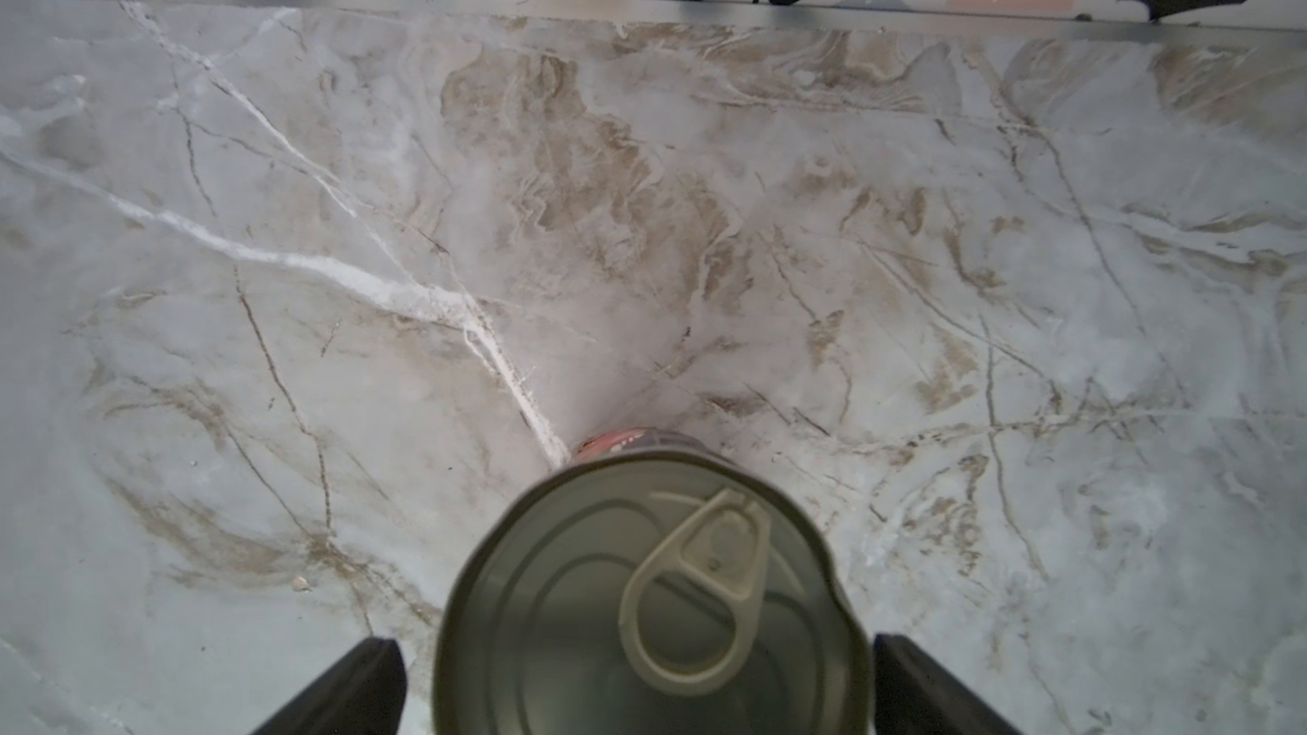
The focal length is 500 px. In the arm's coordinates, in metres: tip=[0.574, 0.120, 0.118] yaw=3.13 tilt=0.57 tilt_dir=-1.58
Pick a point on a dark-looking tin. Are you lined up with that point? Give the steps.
Dark-looking tin: at (650, 671)
Going straight down, the gripper lands at: (641, 662)
Offset right in the image: about 0.002 m
Offset up in the image: about 0.003 m
Image right, in the arm's axes = (cos(yaw), sin(yaw)) = (cos(3.13), sin(3.13)) = (-1.000, 0.012)
Image up, in the arm's axes = (-sin(yaw), cos(yaw)) = (-0.012, -1.000)
Move = offset right * image right + offset up * image up = 0.002 * (-1.000, 0.012) + 0.003 * (-0.012, -1.000) = (-0.002, -0.003) m
Target = tip + move = (0.574, 0.120) + (-0.002, -0.003) = (0.572, 0.117) m
Length of the move = sqrt((-0.002)^2 + (-0.003)^2) = 0.004 m
Lined up (within 0.02 m)? 0.004 < 0.02, so yes
